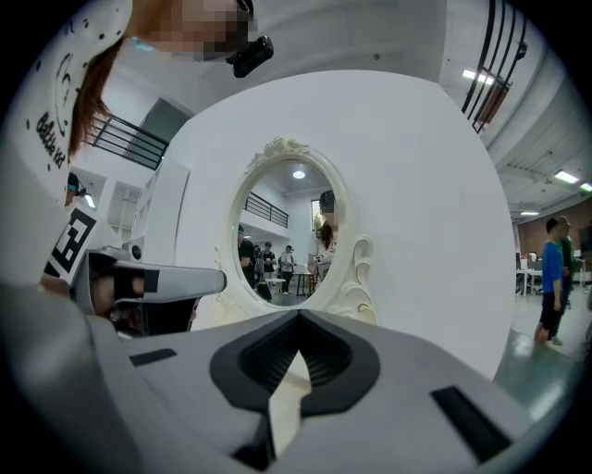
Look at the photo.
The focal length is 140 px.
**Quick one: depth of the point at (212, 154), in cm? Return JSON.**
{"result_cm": 82}

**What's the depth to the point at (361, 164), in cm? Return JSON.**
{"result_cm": 40}

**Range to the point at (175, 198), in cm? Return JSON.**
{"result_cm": 89}

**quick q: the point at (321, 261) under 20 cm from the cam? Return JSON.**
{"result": false}

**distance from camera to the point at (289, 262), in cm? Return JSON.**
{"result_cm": 48}

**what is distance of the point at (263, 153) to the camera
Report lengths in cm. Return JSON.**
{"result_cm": 52}

